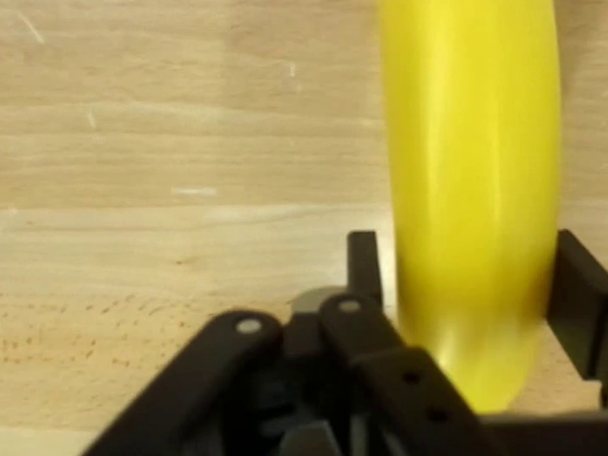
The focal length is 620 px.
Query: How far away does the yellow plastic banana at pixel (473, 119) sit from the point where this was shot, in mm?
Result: Roughly 128 millimeters
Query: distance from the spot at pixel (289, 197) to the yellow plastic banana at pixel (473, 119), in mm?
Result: Roughly 119 millimeters
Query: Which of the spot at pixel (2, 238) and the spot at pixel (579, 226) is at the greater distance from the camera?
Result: The spot at pixel (2, 238)
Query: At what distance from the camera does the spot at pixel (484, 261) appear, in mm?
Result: Roughly 135 millimeters
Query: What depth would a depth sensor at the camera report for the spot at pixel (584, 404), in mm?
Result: Roughly 255 millimeters
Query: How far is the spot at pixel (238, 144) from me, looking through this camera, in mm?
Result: Roughly 234 millimeters
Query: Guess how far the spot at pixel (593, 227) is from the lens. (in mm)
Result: Roughly 217 millimeters
